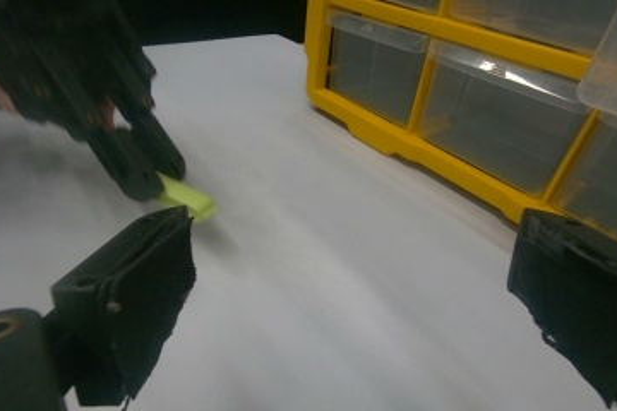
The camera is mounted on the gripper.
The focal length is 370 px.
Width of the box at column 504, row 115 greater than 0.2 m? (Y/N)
N.
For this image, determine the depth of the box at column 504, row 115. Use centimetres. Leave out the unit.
26.1
